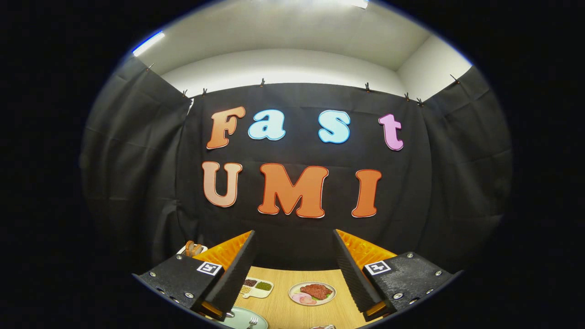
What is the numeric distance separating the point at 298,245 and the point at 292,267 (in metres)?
0.20

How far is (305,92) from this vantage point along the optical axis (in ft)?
2.77

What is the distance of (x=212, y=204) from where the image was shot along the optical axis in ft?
2.68

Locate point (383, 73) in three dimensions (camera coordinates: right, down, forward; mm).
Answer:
(767, -979, 866)

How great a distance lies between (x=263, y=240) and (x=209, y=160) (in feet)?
2.15

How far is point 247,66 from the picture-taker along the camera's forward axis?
94.6 cm

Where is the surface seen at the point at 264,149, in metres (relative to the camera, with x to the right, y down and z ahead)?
(-0.172, -0.133, 0.807)

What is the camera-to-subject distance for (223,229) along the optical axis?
79.3 cm

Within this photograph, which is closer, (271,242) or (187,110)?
(271,242)

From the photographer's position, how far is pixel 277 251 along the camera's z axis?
743 millimetres

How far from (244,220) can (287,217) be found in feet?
0.84

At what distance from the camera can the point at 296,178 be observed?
0.77m

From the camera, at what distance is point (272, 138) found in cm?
81.0

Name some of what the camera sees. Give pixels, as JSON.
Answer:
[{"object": "silver metal fork", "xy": [252, 322]}]

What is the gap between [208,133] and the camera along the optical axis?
0.86 m

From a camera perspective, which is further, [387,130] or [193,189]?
[193,189]

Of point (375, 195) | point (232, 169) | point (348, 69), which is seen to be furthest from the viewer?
point (348, 69)

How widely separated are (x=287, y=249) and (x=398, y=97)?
1420 millimetres
